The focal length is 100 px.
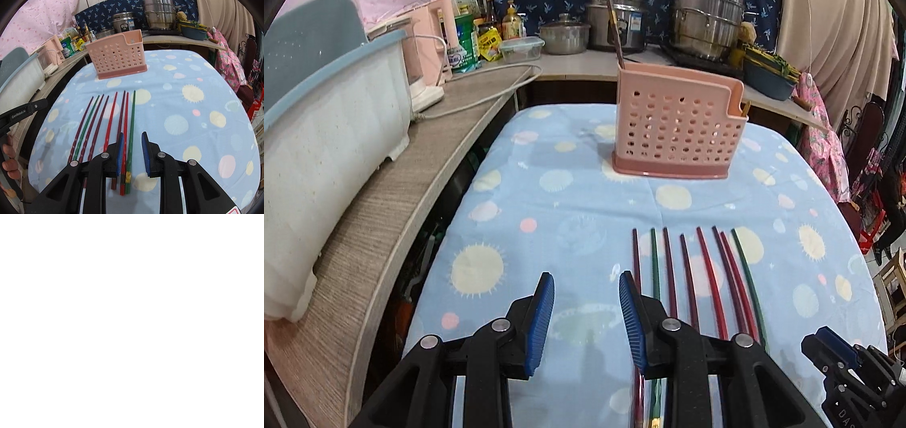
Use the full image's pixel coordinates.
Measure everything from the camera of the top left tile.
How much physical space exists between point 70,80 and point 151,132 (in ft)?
1.564

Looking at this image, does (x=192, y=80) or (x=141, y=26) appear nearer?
(x=192, y=80)

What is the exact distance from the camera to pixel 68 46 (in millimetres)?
626

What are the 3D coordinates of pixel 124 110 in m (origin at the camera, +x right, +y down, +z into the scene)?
(-0.019, -0.001, 0.240)

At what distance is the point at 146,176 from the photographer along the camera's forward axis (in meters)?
0.140

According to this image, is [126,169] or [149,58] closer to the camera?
[126,169]

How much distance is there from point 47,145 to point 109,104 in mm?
232

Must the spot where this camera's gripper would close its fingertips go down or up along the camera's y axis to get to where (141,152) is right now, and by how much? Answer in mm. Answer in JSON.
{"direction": "down", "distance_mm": 37}

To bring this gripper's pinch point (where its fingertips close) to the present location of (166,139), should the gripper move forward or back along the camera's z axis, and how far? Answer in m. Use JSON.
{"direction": "forward", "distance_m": 0.045}

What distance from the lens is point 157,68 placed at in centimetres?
33.3

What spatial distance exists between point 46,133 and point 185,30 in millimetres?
1021

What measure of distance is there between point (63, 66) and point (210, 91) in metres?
0.702

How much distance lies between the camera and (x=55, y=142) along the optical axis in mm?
215

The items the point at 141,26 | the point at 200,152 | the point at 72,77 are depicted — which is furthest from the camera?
the point at 141,26

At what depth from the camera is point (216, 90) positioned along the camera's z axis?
0.217 m

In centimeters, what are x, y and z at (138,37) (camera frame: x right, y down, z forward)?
(2.0, -25.3, 28.7)

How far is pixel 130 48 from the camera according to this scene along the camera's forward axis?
27.2 cm

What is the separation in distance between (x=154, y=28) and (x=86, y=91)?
0.768m

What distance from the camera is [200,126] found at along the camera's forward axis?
172 mm

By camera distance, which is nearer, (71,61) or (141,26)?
(71,61)

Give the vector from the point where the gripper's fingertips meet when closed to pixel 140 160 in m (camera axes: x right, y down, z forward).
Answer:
(0.012, 0.049, 0.031)

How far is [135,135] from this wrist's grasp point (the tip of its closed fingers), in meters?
0.064

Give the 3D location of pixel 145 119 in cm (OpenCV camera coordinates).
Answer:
(2.7, 1.8, 21.2)

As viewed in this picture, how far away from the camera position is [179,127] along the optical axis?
0.184 m

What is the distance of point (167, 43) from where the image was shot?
0.533 metres

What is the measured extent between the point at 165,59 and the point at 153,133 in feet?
1.089

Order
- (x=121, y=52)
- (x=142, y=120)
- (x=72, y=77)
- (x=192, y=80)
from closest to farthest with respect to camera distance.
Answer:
(x=142, y=120)
(x=192, y=80)
(x=121, y=52)
(x=72, y=77)
